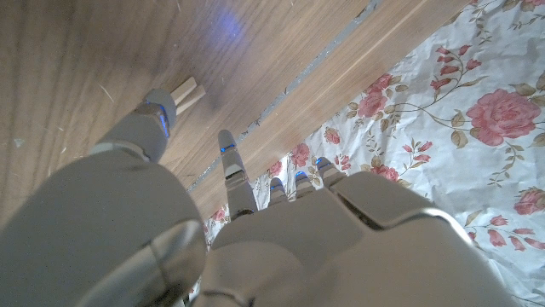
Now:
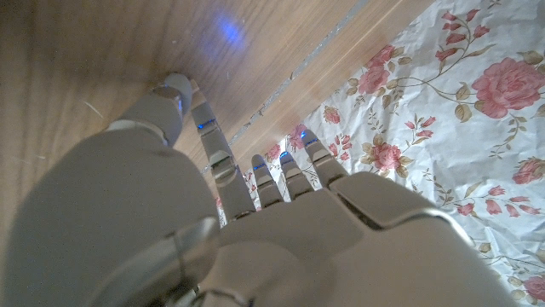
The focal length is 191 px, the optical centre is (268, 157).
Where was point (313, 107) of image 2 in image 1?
[314, 127]
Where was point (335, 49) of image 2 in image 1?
[328, 71]
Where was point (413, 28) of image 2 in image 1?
[409, 60]
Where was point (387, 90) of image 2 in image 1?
[384, 115]
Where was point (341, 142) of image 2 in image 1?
[340, 163]
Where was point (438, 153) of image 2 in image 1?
[437, 178]
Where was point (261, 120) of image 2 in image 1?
[259, 131]
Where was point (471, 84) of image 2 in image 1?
[465, 112]
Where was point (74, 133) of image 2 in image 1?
[89, 112]
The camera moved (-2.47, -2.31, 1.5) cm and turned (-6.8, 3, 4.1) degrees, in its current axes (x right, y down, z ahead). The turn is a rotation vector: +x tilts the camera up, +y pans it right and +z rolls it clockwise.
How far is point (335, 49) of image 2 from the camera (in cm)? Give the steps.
Match in image 1: (328, 71)
Lens distortion: small, but non-square pixels can throw off triangulation
Depth ≈ 25.1 cm
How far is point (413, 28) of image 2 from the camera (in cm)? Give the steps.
Match in image 1: (409, 60)
Lens distortion: small, but non-square pixels can throw off triangulation
Depth ≈ 38.2 cm
